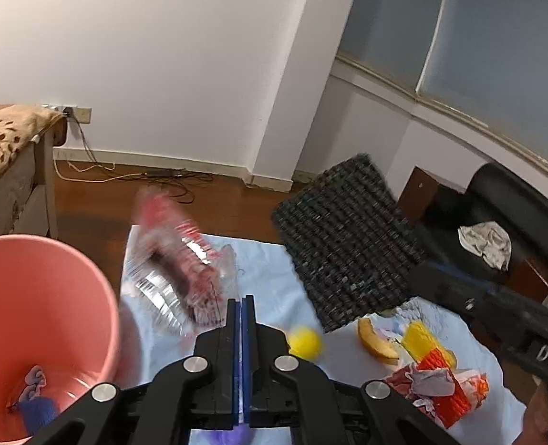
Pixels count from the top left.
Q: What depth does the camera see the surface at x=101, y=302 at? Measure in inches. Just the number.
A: 8.6
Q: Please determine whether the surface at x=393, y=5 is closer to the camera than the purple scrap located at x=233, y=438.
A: No
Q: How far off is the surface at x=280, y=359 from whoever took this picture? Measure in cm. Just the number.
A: 8.0
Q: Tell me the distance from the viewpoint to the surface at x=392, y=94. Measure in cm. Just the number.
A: 198.5
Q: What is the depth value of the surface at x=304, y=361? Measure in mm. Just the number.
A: 80
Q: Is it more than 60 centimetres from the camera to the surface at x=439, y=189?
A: Yes
